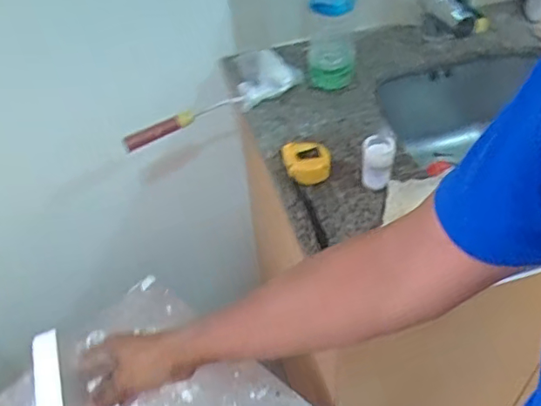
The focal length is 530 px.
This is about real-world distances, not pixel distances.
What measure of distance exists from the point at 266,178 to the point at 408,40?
384mm

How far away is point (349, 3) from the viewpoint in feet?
2.70

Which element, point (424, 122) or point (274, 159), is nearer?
point (274, 159)

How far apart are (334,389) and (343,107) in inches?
17.51

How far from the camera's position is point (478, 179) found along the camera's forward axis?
331 mm

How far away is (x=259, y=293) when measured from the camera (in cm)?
50.0

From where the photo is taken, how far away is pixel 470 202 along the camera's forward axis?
33.2 centimetres

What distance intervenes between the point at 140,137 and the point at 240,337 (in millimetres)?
476

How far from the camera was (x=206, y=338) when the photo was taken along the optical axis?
0.53 m

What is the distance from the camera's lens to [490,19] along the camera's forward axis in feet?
3.19

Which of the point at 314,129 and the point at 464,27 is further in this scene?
the point at 464,27

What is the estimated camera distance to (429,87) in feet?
3.24

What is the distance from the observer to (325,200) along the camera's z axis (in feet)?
2.35

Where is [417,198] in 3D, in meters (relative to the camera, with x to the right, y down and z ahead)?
(0.190, -0.006, 0.683)

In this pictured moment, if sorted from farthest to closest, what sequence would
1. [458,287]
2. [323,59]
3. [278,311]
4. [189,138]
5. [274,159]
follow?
[189,138] → [323,59] → [274,159] → [278,311] → [458,287]

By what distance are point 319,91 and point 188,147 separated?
35.8cm

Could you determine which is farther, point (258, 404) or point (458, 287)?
point (258, 404)

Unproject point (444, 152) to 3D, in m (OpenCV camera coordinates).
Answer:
(0.351, -0.103, 1.067)

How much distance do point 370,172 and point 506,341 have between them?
0.41m

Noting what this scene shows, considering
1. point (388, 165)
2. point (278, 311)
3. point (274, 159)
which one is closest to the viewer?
point (278, 311)

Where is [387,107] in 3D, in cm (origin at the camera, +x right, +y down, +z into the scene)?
(21.2, -17.3, 96.3)

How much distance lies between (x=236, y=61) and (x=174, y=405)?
1.901 feet

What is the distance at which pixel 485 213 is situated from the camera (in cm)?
32.4
